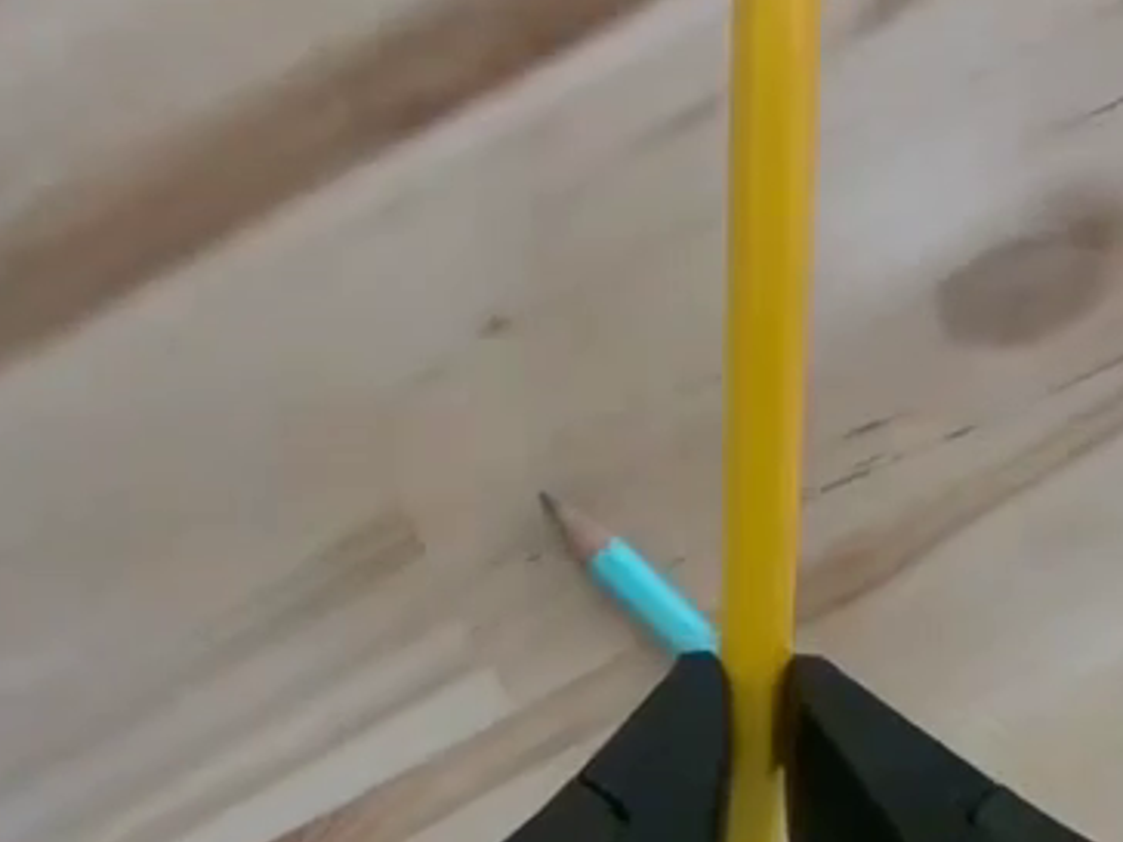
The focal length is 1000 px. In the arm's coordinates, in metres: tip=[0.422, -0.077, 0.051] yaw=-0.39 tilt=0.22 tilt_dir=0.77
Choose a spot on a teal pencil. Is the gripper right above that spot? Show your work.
Teal pencil: pixel (634, 584)
Spot straight below the gripper: (710, 595)
Gap right in the picture: about -0.013 m
Gap up in the picture: about 0.002 m
Picture right, in the arm's axes = (cos(yaw), sin(yaw)) = (cos(-0.39), sin(-0.39)) = (0.925, -0.380)
Picture up, in the arm's axes = (-sin(yaw), cos(yaw)) = (0.380, 0.925)
Move = gap right * picture right + gap up * picture up = -0.013 * (0.925, -0.380) + 0.002 * (0.380, 0.925) = (-0.011, 0.007) m
New position = tip + move = (0.422, -0.077) + (-0.011, 0.007) = (0.411, -0.070) m
Length of the move = sqrt((-0.011)^2 + 0.007^2) = 0.013 m
Lined up (within 0.02 m)? 0.013 < 0.02, so yes
